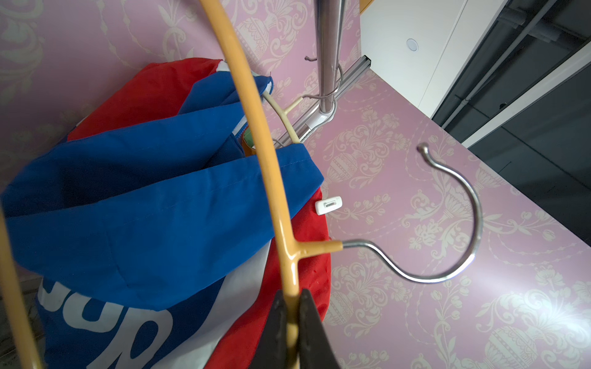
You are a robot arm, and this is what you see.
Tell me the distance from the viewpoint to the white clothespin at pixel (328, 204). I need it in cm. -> approx. 22.8 cm
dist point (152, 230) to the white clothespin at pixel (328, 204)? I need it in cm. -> approx. 16.3 cm
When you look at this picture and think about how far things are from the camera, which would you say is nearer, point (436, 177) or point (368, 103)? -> point (436, 177)
